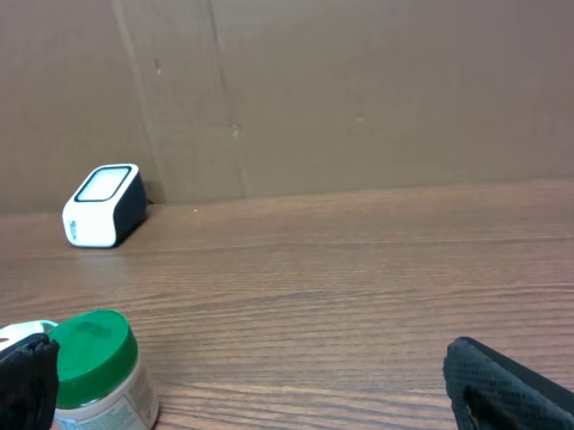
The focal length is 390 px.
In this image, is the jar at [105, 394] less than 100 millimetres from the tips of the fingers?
No.
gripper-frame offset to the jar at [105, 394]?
Left: 99 millimetres, then down: 135 millimetres, then forward: 102 millimetres.
